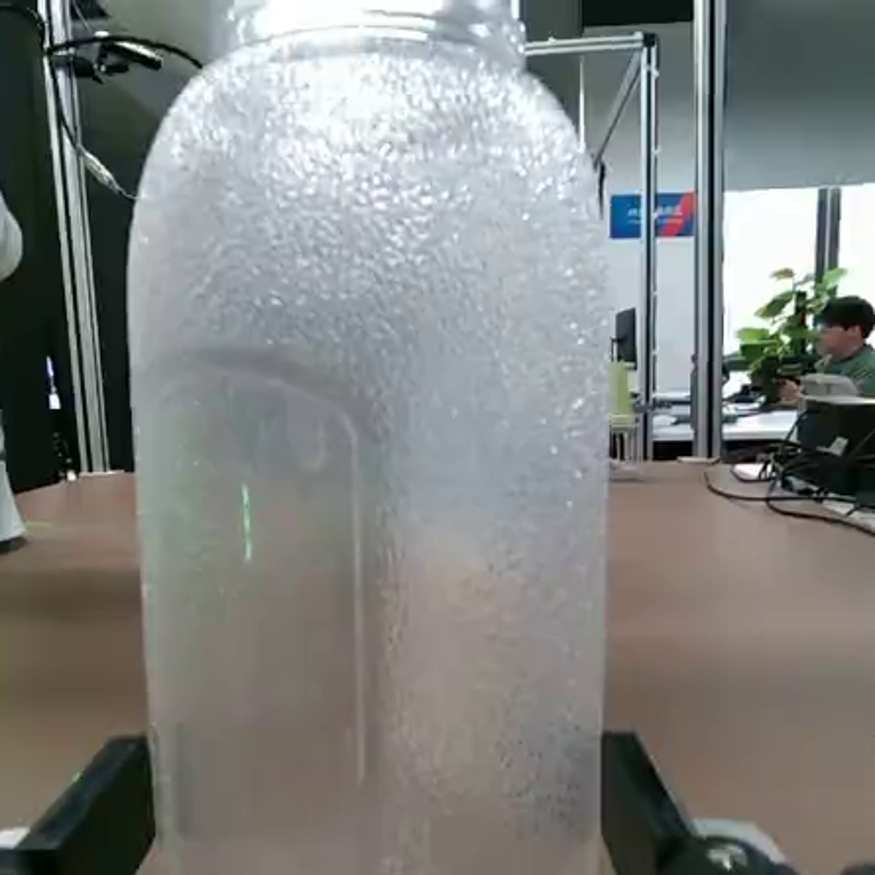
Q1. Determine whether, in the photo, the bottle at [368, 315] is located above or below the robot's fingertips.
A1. above

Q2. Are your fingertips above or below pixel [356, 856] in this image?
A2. above

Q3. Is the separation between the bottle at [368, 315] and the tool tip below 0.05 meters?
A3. no

